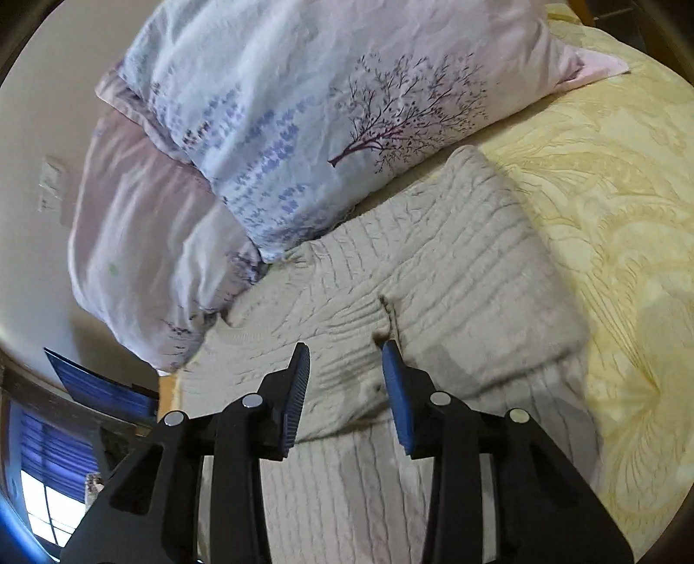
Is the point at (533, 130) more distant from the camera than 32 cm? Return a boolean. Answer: false
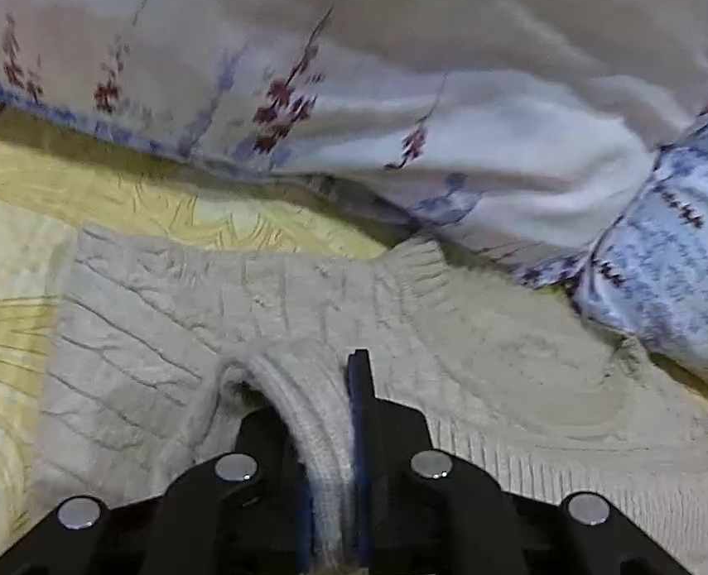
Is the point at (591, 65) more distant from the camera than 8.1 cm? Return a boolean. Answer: true
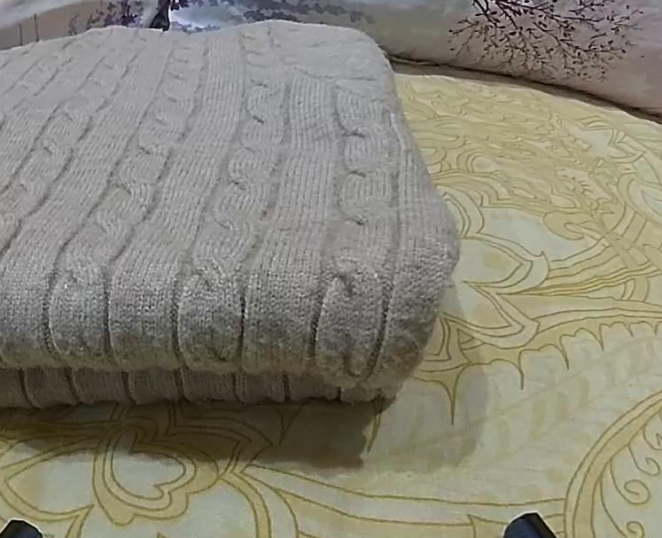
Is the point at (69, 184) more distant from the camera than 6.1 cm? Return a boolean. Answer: true
